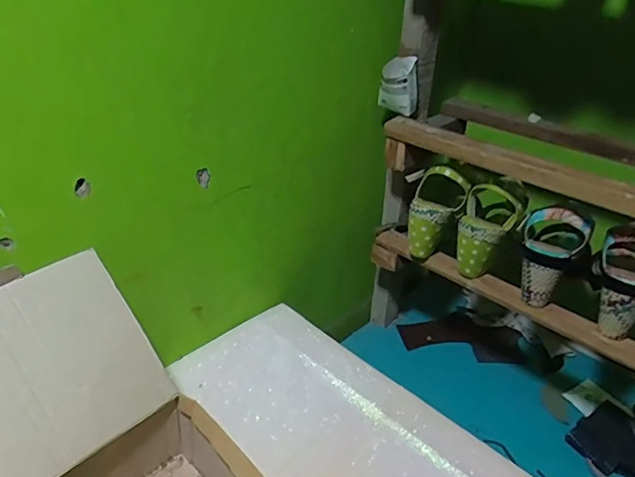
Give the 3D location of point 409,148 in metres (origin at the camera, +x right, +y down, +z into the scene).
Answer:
(0.138, -0.135, 0.764)

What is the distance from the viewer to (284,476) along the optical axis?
599 mm

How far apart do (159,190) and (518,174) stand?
444 mm

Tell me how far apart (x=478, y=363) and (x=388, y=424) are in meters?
0.35

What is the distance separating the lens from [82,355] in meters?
0.52

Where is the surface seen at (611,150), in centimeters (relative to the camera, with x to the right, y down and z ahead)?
(38.9, -11.6, 67.7)

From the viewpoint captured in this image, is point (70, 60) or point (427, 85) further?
point (427, 85)

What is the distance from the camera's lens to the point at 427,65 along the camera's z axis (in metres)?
0.77

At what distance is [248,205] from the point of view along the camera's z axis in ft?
2.36

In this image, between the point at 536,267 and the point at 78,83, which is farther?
the point at 536,267

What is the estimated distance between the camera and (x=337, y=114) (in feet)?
2.68

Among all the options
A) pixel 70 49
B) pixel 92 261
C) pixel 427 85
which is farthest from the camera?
pixel 427 85

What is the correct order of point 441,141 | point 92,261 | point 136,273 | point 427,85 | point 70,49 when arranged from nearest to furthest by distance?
point 70,49
point 92,261
point 136,273
point 441,141
point 427,85

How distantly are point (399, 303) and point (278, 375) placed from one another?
36.5 cm

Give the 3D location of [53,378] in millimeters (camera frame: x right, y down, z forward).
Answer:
(-258, 137, 500)

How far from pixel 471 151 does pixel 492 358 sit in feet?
1.44

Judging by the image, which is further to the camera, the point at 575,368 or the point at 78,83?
the point at 575,368

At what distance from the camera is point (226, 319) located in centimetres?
79.1

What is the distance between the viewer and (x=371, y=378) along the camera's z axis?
27.86 inches

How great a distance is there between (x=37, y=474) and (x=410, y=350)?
65.1 cm

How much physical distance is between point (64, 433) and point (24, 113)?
0.995ft

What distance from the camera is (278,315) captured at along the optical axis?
2.679 feet

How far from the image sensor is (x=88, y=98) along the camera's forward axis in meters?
0.50
